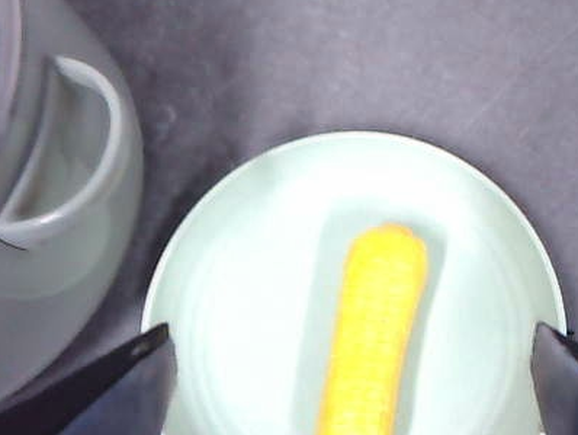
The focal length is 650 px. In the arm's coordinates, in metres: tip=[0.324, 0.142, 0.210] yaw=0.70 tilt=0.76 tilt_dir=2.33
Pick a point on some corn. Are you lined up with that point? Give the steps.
Corn: pixel (387, 262)
Where the gripper would land, going straight down: (370, 416)
Offset right in the image: about 0.008 m
Offset up in the image: about 0.067 m
Image right, in the arm's axes = (cos(yaw), sin(yaw)) = (cos(0.70), sin(0.70)) = (0.765, 0.644)
Image up, in the arm's axes = (-sin(yaw), cos(yaw)) = (-0.644, 0.765)
Move = offset right * image right + offset up * image up = 0.008 * (0.765, 0.644) + 0.067 * (-0.644, 0.765) = (-0.037, 0.056) m
Goal = tip + move = (0.324, 0.142) + (-0.037, 0.056) = (0.287, 0.198) m
Length of the move = sqrt((-0.037)^2 + 0.056^2) = 0.067 m
Lined up (within 0.02 m)? 0.067 >= 0.02, so no
